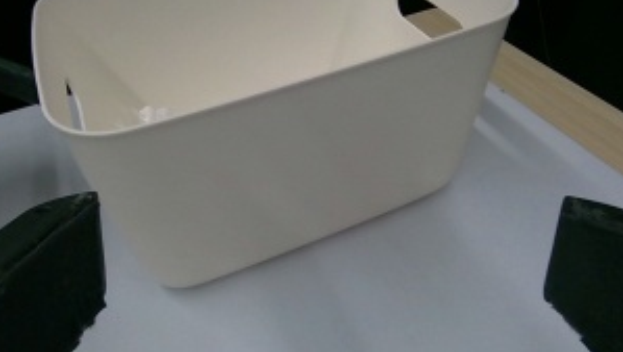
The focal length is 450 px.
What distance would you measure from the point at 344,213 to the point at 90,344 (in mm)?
180

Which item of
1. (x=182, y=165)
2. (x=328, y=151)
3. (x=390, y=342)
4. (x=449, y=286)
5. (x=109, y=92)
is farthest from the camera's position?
(x=109, y=92)

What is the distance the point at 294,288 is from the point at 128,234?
0.112m

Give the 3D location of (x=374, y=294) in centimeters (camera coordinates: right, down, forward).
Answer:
(3.9, 7.5, 29.1)

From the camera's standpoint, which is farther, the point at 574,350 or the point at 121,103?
the point at 121,103

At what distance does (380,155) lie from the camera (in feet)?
0.902

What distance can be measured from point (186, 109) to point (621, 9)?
1.185 meters

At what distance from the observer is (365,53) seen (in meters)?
0.411

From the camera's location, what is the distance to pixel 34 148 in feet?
1.282

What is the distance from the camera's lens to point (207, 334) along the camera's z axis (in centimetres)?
27.6

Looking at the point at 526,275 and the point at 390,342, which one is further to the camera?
the point at 526,275

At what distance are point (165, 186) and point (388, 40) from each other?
0.249m

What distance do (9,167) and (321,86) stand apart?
0.316m

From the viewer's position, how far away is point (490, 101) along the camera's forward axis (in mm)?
418

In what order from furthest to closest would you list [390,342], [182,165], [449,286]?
1. [449,286]
2. [390,342]
3. [182,165]

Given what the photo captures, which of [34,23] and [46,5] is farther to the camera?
[46,5]

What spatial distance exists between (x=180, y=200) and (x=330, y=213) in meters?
0.103

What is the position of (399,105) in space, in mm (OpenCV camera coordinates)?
(47, -39, 251)

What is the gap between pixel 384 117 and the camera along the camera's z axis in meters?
0.252

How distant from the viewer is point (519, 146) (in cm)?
37.7

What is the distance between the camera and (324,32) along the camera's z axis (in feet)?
1.339

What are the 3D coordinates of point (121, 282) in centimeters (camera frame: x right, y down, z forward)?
(-13.0, 7.3, 30.2)

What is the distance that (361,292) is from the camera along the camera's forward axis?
292 mm
